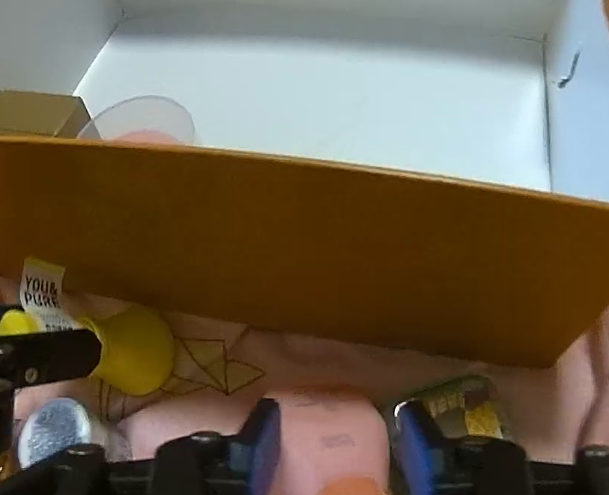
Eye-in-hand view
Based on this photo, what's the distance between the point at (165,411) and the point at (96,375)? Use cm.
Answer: 3.5 cm
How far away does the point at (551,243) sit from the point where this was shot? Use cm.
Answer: 13.7 cm
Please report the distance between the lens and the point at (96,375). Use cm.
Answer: 21.4 cm
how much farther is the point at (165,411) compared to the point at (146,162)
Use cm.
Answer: 8.5 cm
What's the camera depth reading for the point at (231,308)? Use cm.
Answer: 22.8 cm
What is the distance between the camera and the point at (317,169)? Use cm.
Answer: 13.3 cm
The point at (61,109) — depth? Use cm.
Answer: 24.3 cm
